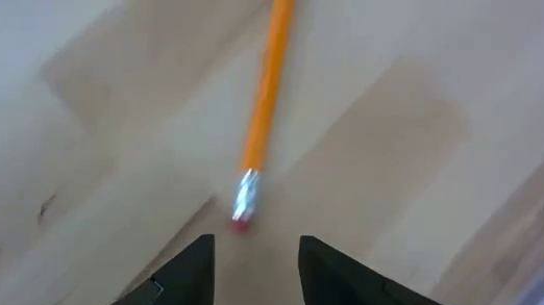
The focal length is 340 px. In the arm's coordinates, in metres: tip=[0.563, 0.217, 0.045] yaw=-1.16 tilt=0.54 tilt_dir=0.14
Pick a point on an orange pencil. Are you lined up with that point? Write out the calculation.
Orange pencil: at (248, 197)
Spot straight below the gripper: (249, 249)
Offset right in the picture ≈ -0.002 m
Offset up in the picture ≈ 0.018 m
Picture right, in the arm's axes = (cos(yaw), sin(yaw)) = (cos(-1.16), sin(-1.16)) = (0.399, -0.917)
Picture up, in the arm's axes = (-sin(yaw), cos(yaw)) = (0.917, 0.399)
Move = offset right × picture right + offset up × picture up = -0.002 × (0.399, -0.917) + 0.018 × (0.917, 0.399) = (0.016, 0.009) m
Target = tip + move = (0.563, 0.217) + (0.016, 0.009) = (0.579, 0.226) m
Distance to move = √(0.016² + 0.009²) = 0.018 m
Lined up (within 0.02 m)? 0.018 < 0.02, so yes
